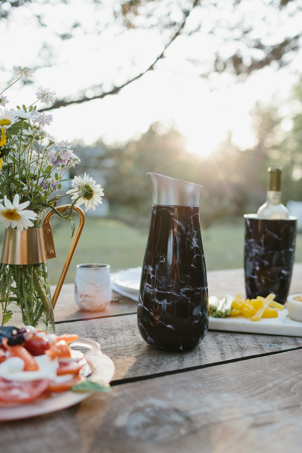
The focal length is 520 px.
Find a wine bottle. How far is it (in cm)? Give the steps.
Pixel: (273, 197)
Edge pixels: (272, 218), (274, 166)
Span in the image = √((274 − 272)² + (218 − 166)²) = 52 px
Actual span ≈ 11.4 cm
Depth = focal length × actual span / span in the image = 520 × 11.4 / 52 = 114.0 cm
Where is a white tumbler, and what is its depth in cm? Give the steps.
Pixel: (93, 287)
Edge pixels: (92, 310), (93, 262)
Span in the image = √((93 − 92)² + (310 − 262)²) = 48 px
Actual span ≈ 10.1 cm
Depth = focal length × actual span / span in the image = 520 × 10.1 / 48 = 109.4 cm
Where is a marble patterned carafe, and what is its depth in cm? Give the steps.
Pixel: (173, 269)
Edge pixels: (173, 178), (173, 349)
Span in the image = 349 − 178 = 171 px
Actual span ≈ 27.8 cm
Depth = focal length × actual span / span in the image = 520 × 27.8 / 171 = 84.5 cm
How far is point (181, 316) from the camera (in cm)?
82.8
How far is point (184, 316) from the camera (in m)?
0.829
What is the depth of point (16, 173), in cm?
81.9
